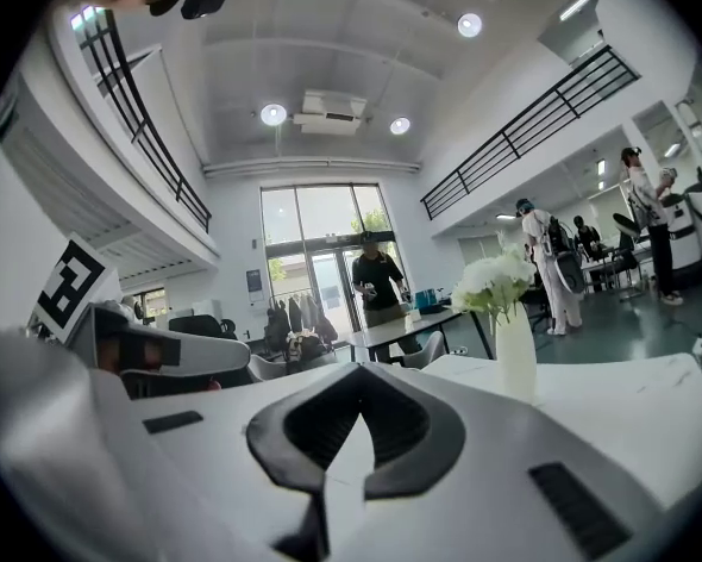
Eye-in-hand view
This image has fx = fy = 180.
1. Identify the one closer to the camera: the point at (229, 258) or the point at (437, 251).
the point at (229, 258)
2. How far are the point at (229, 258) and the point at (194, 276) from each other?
~0.86 metres
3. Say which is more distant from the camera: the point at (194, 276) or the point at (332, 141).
the point at (332, 141)
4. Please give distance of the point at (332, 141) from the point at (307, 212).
~2.27 metres
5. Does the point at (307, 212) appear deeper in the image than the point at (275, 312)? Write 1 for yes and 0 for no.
1
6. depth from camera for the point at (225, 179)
~3.67 metres
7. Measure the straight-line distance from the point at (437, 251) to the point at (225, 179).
~6.02 metres
